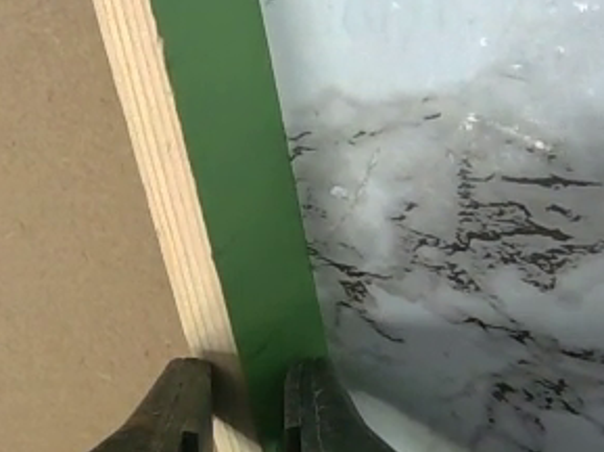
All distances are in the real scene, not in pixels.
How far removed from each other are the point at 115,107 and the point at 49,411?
105mm

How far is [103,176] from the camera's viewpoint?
0.161 m

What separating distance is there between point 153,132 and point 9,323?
0.331ft

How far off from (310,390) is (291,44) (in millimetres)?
53

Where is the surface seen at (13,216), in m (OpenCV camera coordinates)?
(-0.065, -0.002, 0.185)

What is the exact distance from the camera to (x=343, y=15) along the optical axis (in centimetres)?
11.8

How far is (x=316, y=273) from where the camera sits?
5.75 inches

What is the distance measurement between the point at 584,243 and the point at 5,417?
18.7 centimetres

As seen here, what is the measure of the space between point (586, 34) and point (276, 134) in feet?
0.185

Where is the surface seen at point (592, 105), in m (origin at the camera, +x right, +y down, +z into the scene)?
(0.034, -0.014, 0.097)

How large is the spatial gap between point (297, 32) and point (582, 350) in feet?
0.203

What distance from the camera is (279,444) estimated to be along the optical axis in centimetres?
15.1

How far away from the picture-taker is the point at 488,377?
12.6 centimetres

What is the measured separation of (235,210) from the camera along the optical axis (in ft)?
0.445

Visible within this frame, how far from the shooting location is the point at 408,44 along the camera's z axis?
112 millimetres

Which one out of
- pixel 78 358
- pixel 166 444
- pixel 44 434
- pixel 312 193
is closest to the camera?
pixel 166 444

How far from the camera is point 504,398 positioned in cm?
12.5

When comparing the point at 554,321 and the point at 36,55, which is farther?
the point at 36,55

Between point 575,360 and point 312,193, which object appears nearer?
point 575,360

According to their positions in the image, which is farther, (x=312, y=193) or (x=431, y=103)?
(x=312, y=193)

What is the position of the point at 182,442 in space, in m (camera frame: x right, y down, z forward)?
(-0.015, 0.027, 0.100)

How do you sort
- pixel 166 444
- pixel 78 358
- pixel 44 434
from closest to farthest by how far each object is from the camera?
pixel 166 444
pixel 78 358
pixel 44 434

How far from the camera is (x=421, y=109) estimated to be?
11.5 centimetres
